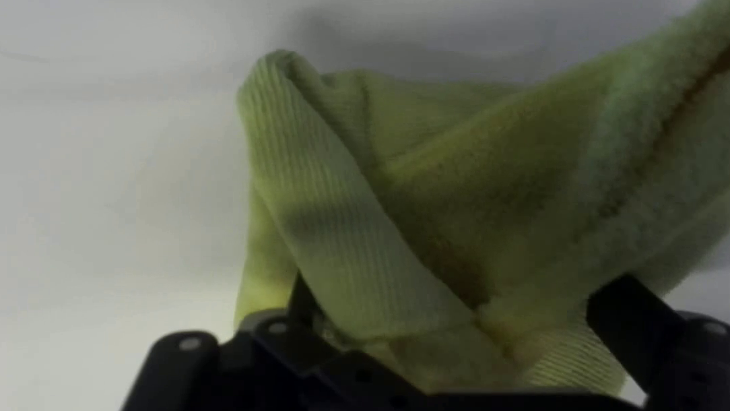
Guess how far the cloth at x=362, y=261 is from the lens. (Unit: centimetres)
13.0

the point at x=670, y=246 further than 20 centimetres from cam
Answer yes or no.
no

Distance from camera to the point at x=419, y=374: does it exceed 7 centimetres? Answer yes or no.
yes

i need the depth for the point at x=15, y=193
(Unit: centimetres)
18.2

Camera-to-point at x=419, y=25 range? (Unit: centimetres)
16.1

